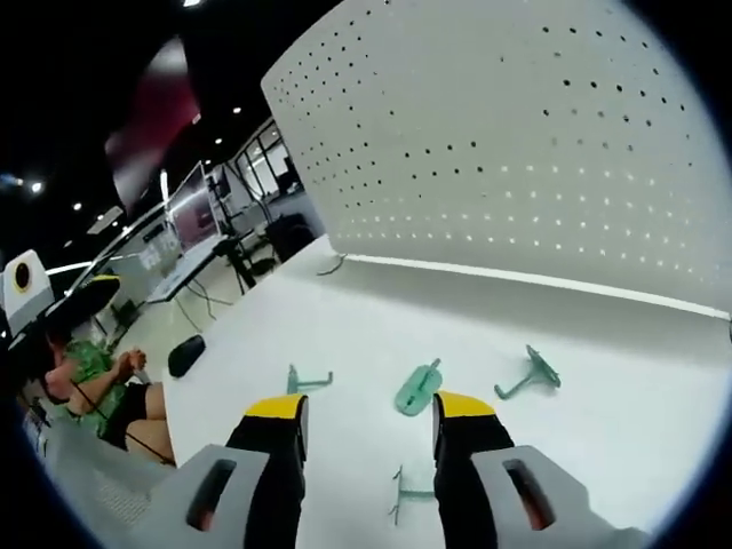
Question: Tell which is farther away: the spot at pixel (341, 323) or the spot at pixel (485, 190). Use a full sentence.
Answer: Of the two, the spot at pixel (341, 323) and the spot at pixel (485, 190), the farther is the spot at pixel (341, 323).

Question: What's nearer the camera in this picture, the spot at pixel (402, 388) or the spot at pixel (283, 92)? Use a full sentence.
Answer: Comparing the spot at pixel (402, 388) with the spot at pixel (283, 92), the nearer to the camera is the spot at pixel (402, 388).

Question: what is distance of the spot at pixel (196, 448) to the camera
Use a full sentence.
Answer: The camera sees the spot at pixel (196, 448) at a depth of 0.176 m.

Question: What's the as-the-crow-flies distance from the spot at pixel (341, 323) to the spot at pixel (196, 448)? Use a full sentence.
Answer: In the real scene, the spot at pixel (341, 323) and the spot at pixel (196, 448) are separated by 0.251 m, point to point.

